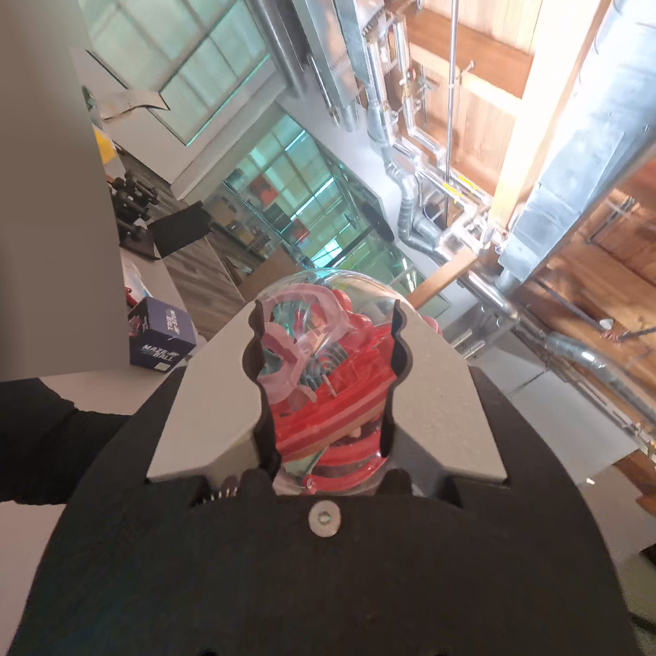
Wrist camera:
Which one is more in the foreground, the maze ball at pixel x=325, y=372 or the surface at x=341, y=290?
The maze ball at pixel x=325, y=372 sits closer.

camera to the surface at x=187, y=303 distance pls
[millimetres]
Its depth is about 2850 mm.

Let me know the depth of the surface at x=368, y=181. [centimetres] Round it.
About 376 cm from the camera.

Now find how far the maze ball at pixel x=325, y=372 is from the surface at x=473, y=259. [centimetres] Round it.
They're about 337 cm apart.

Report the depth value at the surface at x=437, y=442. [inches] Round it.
Depth: 3 in.

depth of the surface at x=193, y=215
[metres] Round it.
It's about 1.83 m away.

